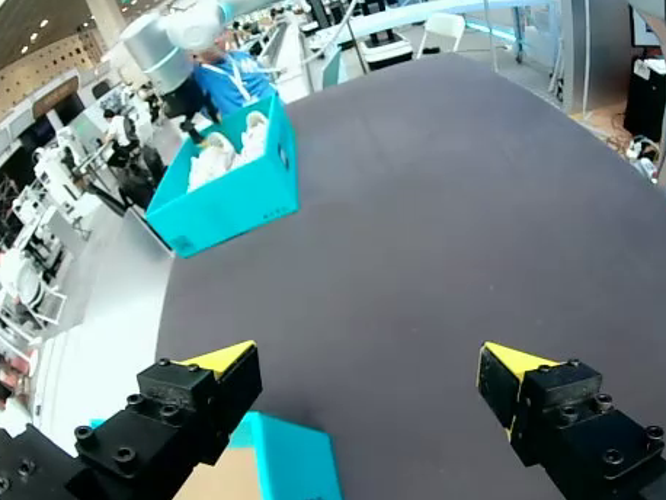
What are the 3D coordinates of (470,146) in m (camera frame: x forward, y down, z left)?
(0.543, -0.206, -0.270)

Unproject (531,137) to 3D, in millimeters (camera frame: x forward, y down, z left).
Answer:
(497, -226, -396)

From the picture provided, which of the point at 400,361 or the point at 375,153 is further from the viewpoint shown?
the point at 375,153

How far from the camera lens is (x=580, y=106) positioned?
4.802 ft

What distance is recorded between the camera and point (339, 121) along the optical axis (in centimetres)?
79.4

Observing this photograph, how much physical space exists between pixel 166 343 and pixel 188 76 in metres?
0.569

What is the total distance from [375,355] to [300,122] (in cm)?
75.5

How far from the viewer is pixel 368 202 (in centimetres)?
54.2

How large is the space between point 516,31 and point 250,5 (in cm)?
310.5

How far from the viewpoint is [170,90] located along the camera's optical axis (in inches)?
21.98

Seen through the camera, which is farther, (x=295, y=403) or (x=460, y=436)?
(x=295, y=403)

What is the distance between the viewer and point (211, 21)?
0.468 meters

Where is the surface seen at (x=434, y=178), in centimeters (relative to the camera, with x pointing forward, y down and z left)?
(52.2, -12.9, -18.0)

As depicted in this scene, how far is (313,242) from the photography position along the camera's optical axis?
0.530 meters

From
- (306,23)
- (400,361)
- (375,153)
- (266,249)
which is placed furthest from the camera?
(306,23)

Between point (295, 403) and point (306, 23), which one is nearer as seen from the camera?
point (295, 403)

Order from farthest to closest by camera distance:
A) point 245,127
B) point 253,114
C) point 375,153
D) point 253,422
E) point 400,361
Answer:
point 245,127 > point 253,114 > point 375,153 > point 400,361 > point 253,422

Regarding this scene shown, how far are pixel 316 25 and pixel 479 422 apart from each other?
5744 mm

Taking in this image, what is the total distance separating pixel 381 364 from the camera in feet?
1.160

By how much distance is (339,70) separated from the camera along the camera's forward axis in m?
1.254

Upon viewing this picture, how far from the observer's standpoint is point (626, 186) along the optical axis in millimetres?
340

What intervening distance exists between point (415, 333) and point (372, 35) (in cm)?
346.9

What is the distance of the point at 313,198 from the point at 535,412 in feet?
1.891
